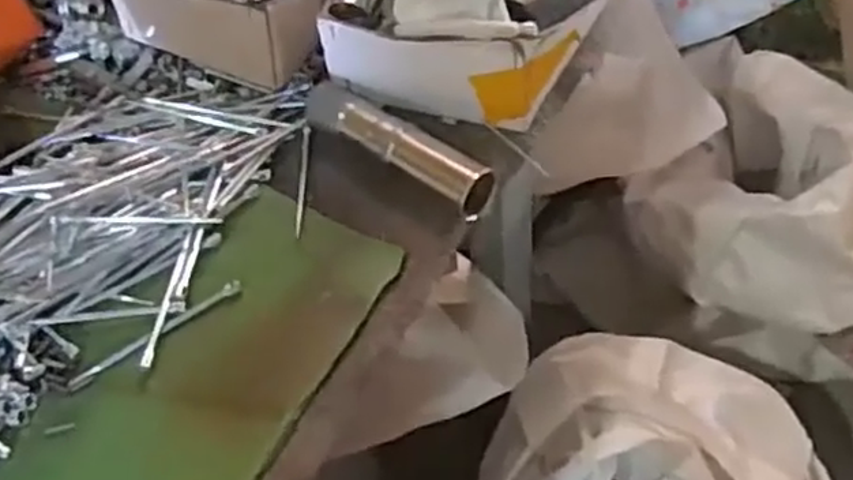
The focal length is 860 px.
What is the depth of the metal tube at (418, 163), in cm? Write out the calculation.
Opposite edges: (346, 103), (489, 201)
Actual size ≈ 9.4 cm
Size in pixels = √((489 - 346)² + (201 - 103)²) = 173 px
Distance from the camera = focal length · actual size / size in pixels = 860 · 9.4 / 173 = 46.7 cm
